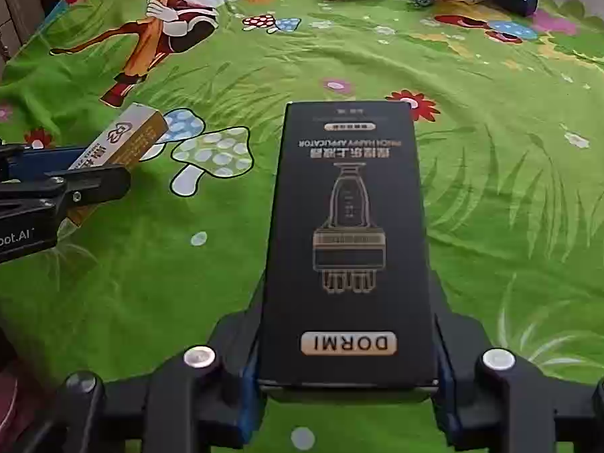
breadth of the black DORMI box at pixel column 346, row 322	4 cm
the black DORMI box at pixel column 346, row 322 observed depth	8 cm
